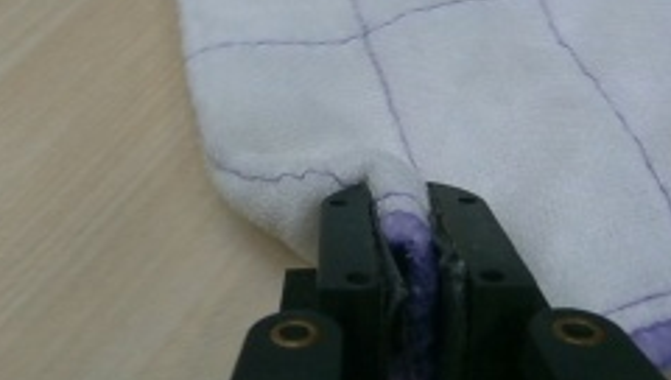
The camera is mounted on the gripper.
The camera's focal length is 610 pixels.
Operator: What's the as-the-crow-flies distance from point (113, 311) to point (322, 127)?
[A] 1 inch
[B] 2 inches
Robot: B
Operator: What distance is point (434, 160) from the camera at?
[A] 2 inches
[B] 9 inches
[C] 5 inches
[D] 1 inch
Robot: C
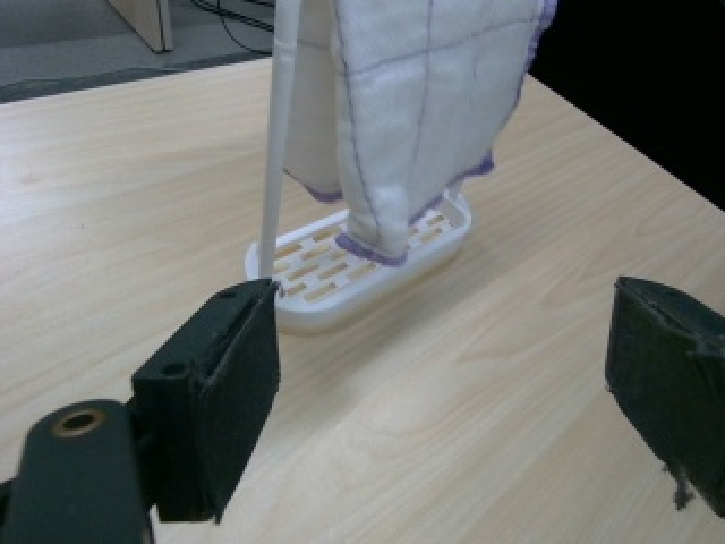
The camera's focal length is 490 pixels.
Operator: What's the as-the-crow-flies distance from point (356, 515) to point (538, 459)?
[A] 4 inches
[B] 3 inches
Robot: A
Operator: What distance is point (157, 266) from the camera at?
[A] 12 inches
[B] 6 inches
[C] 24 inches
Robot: A
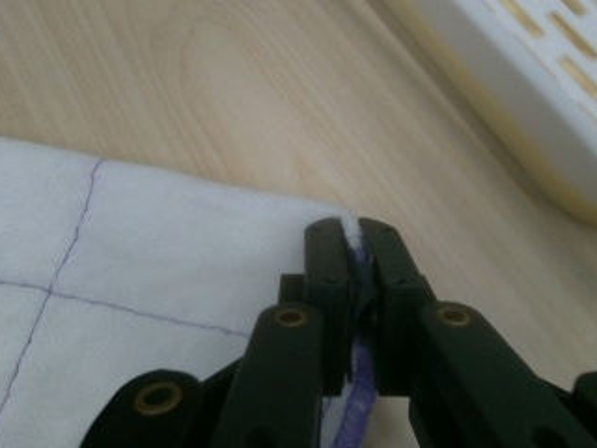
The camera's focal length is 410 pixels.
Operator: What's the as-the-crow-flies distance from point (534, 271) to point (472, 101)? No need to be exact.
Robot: 2 inches
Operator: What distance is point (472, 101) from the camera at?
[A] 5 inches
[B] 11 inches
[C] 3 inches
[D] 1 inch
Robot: A
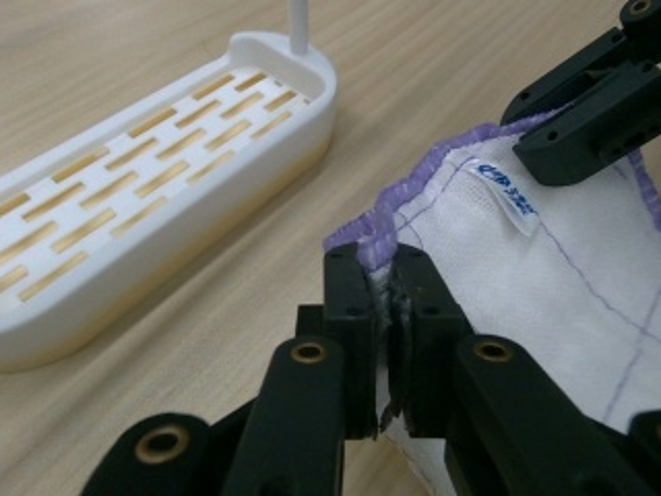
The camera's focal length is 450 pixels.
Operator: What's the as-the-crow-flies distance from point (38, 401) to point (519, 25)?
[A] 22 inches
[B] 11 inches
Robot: B
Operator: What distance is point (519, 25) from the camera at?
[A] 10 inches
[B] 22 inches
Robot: A
